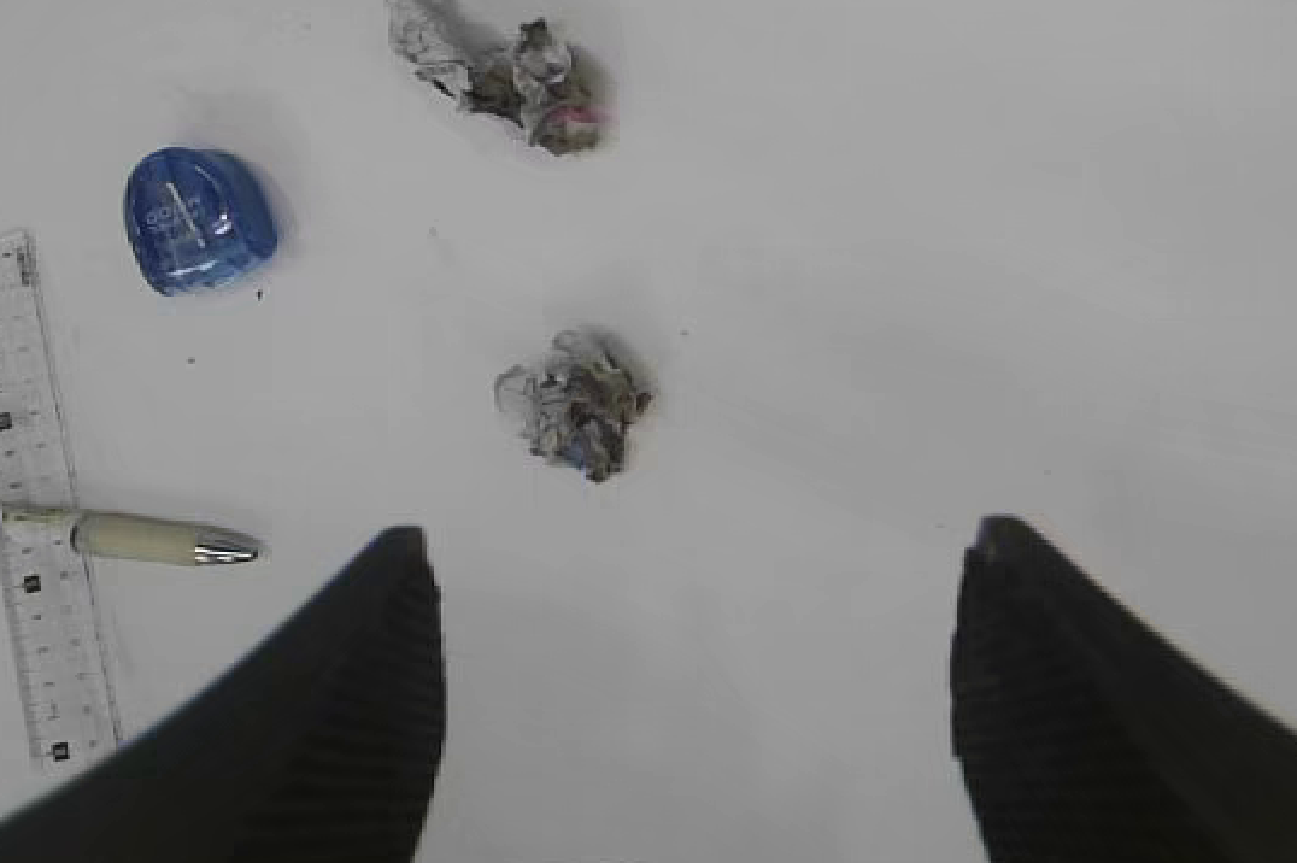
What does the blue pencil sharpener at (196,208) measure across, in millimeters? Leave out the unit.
38

